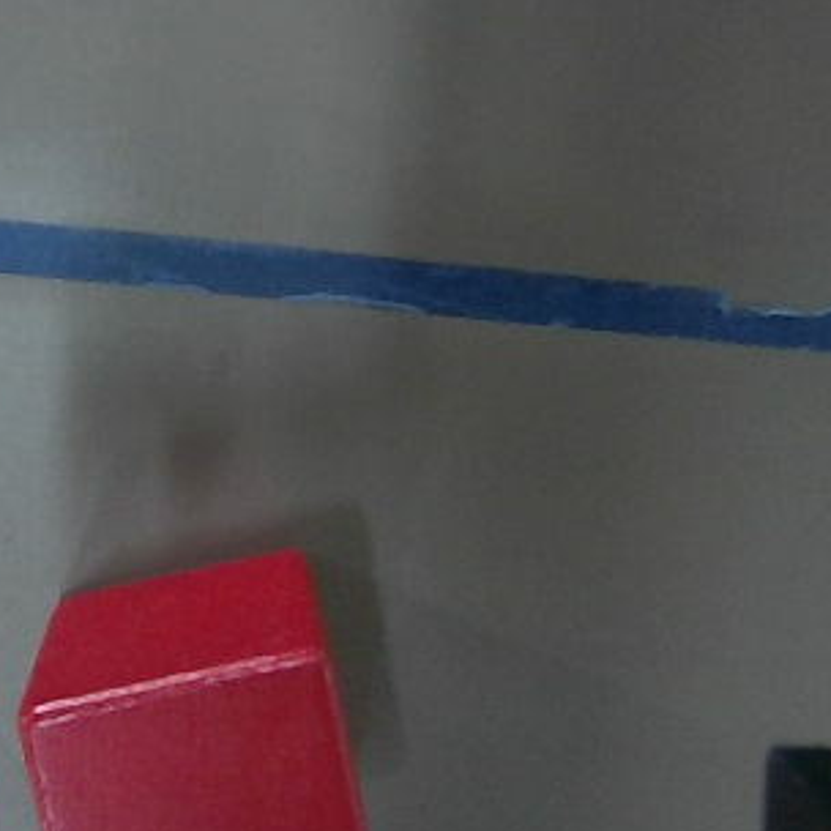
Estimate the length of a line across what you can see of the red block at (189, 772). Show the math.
Real size ≈ 4.8 cm
Edges: (39, 804), (347, 739)
Size in pixels = sqrt((347 - 39)^2 + (804 - 739)^2) = 315 px
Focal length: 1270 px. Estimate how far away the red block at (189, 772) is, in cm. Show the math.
Depth = focal length * real size / size in pixels = 1270 * 4.8 / 315 = 19.4 cm
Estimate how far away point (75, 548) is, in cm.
24.1
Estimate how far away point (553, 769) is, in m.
0.25
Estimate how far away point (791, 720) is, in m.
0.25
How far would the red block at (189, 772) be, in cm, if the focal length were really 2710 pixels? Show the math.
Depth = focal length * real size / size in pixels = 2710 * 4.8 / 315 = 41.3 cm
